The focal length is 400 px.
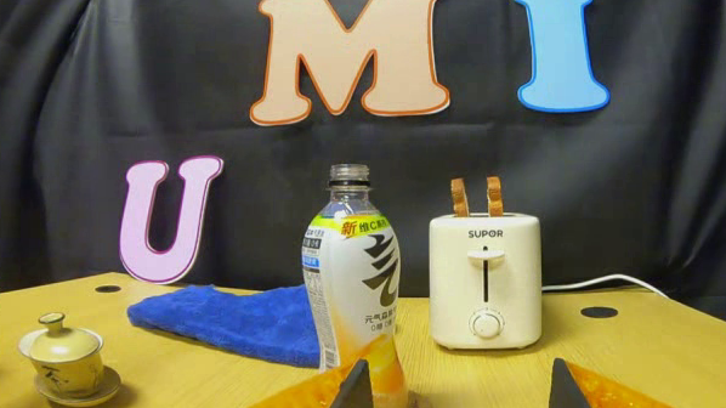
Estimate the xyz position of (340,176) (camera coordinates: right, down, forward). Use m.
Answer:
(-0.015, -0.019, 0.248)

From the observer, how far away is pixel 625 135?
534mm

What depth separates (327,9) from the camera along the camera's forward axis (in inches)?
27.79

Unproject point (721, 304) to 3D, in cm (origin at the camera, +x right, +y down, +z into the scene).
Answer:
(63.3, 22.1, 46.2)

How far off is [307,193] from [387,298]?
0.508 m

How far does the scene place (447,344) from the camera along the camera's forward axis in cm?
40.0

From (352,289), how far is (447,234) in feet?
0.641

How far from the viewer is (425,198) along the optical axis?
663mm

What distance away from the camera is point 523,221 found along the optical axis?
371mm

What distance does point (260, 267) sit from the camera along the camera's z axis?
29.73 inches

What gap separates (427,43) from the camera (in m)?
0.645

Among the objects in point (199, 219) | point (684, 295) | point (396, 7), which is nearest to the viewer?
point (684, 295)

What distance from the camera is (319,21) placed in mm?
709

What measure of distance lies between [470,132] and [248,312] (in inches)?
18.52

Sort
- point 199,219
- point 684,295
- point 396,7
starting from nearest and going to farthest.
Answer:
point 684,295 → point 396,7 → point 199,219

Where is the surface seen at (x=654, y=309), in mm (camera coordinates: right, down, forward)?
(419, 185, 437)

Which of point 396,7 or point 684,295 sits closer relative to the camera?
point 684,295

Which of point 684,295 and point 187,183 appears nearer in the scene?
point 684,295

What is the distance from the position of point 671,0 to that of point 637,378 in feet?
2.513

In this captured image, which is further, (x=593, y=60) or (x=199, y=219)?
(x=199, y=219)

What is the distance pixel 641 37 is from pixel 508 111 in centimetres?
31.8

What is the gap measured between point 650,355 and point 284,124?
2.347 ft

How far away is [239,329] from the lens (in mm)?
433
